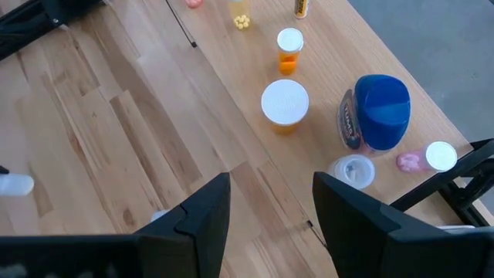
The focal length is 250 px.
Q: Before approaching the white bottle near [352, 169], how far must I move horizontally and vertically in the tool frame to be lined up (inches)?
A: 3.3 in to the right; 2.1 in down
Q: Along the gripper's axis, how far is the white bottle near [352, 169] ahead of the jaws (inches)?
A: 4.5 in
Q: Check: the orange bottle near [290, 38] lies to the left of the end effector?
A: no
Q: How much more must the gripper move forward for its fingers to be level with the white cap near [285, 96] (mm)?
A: 141 mm
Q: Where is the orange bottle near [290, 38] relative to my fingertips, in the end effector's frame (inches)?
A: 1.1 in to the right; 2.5 in up; 6.9 in forward
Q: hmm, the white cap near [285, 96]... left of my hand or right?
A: right
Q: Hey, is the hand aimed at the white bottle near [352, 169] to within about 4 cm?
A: no
